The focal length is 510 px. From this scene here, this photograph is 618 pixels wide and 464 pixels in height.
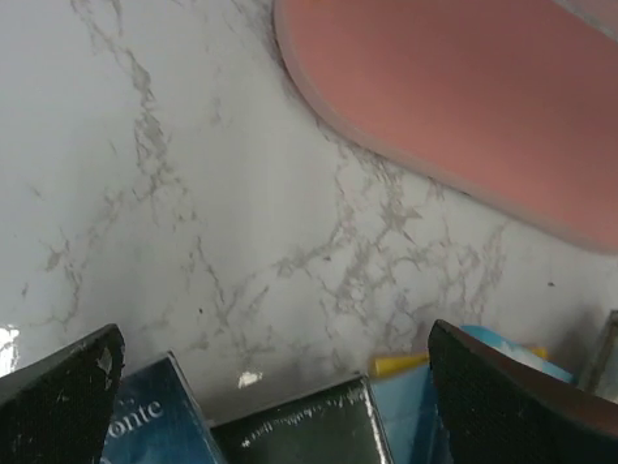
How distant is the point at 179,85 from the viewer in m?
0.321

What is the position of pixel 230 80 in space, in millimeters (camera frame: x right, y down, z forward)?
(-52, -98, 336)

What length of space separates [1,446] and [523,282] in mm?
395

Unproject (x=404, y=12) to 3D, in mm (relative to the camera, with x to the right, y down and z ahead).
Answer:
(66, -151, 365)

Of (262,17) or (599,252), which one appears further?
(599,252)

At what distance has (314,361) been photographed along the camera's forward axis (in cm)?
32.6

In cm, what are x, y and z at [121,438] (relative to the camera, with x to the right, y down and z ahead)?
(-9.0, 9.9, 23.3)

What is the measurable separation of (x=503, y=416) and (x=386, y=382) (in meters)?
0.220

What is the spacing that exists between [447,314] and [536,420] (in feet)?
0.973

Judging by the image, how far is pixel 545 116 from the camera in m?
0.408

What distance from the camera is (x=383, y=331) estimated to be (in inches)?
13.78

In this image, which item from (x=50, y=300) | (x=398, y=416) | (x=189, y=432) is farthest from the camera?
(x=398, y=416)

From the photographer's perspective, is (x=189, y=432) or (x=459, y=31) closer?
(x=189, y=432)

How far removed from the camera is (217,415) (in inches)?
11.59

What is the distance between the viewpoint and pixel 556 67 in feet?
1.390

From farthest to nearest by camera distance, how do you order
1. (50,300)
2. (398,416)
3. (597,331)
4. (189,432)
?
(597,331) > (398,416) > (50,300) > (189,432)

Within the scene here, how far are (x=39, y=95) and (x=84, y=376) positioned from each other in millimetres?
228

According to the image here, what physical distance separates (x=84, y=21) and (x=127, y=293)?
16.5 centimetres

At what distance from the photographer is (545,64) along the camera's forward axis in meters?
0.419

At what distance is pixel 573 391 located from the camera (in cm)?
9.1

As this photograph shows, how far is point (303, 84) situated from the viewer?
33.3 cm

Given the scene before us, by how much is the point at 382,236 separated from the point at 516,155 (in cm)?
12.0

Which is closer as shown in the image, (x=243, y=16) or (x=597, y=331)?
(x=243, y=16)
